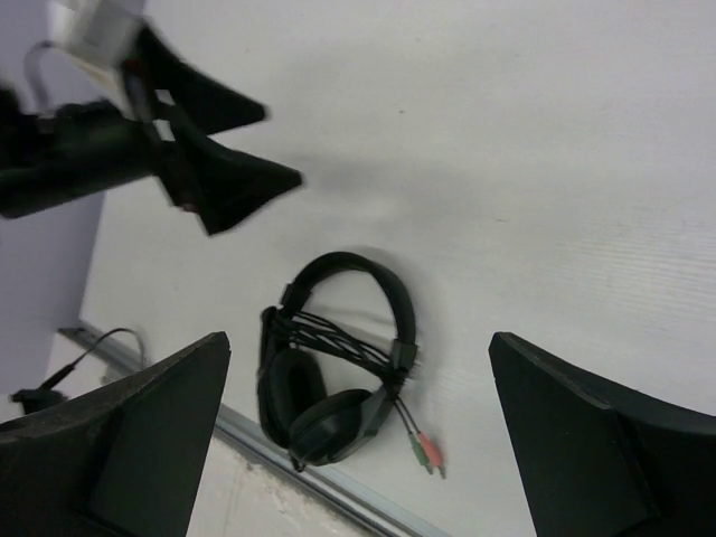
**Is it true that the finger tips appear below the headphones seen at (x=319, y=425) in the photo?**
No.

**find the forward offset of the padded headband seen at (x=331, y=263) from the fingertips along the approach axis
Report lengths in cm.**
Approximately 21.8 cm.

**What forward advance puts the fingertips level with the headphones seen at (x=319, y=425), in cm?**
7.1 cm from the fingertips.

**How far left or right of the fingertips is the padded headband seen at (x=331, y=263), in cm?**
Looks like 2.8 cm left.

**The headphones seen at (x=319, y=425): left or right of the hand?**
Left, judging by the image.

